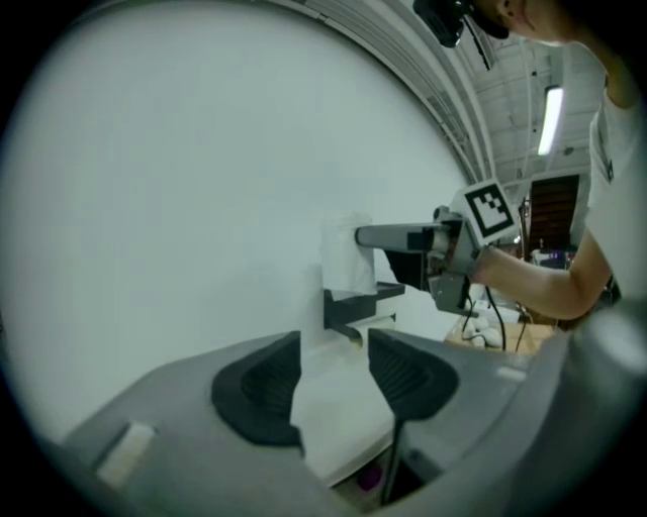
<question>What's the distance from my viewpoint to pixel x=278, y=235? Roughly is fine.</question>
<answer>9 in</answer>
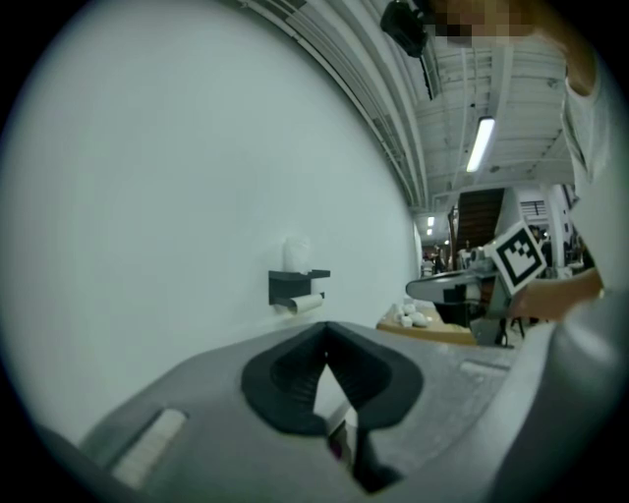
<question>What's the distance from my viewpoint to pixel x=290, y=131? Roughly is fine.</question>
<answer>18 in</answer>
